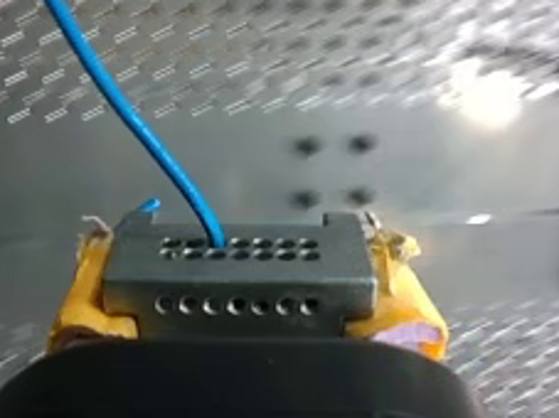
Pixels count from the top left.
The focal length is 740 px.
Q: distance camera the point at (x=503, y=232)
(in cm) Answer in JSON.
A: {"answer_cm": 46.0}
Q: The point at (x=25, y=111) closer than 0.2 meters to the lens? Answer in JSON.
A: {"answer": false}
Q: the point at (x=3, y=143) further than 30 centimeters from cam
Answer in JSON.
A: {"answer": true}
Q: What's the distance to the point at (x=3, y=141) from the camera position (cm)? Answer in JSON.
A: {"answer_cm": 42.7}
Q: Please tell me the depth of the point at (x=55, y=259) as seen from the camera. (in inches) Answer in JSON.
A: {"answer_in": 17.5}
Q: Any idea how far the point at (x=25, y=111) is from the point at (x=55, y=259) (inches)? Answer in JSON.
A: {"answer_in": 3.5}
